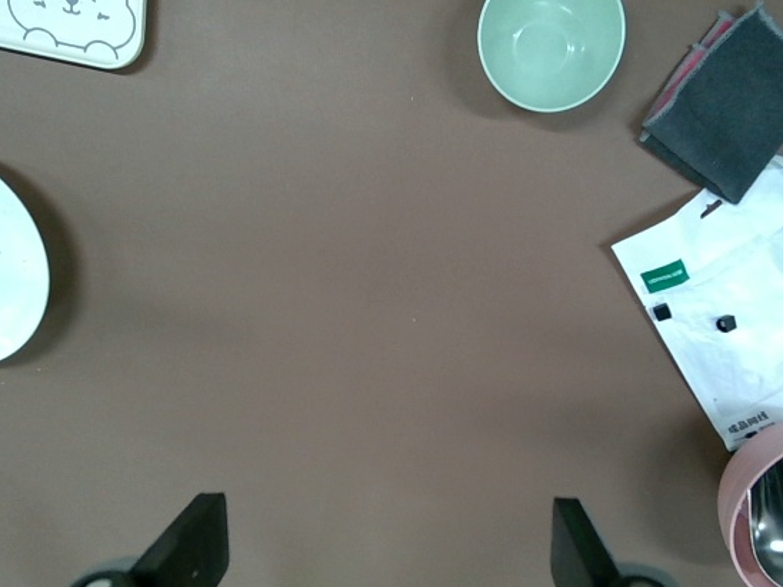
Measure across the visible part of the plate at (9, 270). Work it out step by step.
True size ~ 16.3 cm
Opposite edges: (9, 189), (9, 354)
Size in pixels = 354 - 189 = 165 px
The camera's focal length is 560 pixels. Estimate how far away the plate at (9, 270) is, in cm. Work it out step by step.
Distance from the camera = focal length * true size / size in pixels = 560 * 16.3 / 165 = 55.3 cm
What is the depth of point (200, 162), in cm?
53.4
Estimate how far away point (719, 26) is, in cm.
48.7
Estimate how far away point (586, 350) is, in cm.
56.7
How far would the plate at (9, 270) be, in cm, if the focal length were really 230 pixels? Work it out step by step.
Distance from the camera = focal length * true size / size in pixels = 230 * 16.3 / 165 = 22.7 cm
